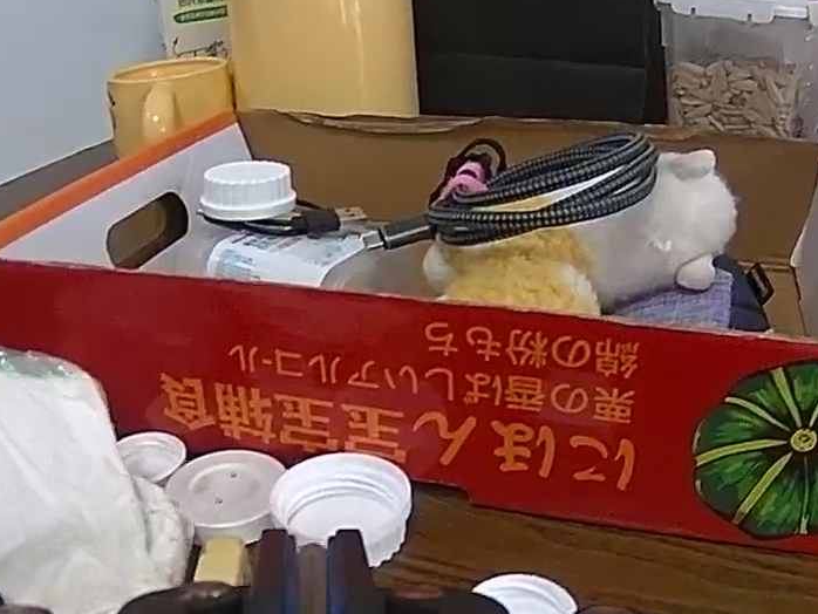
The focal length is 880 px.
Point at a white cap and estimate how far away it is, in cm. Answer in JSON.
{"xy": [251, 189], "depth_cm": 35.9}
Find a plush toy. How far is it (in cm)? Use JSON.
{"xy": [584, 267], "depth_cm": 28.9}
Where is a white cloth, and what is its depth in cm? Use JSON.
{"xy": [11, 484], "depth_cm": 20.6}
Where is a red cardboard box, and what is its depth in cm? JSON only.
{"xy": [791, 437], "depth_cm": 20.8}
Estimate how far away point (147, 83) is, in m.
0.599
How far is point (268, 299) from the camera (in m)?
0.254
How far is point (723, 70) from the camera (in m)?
0.548
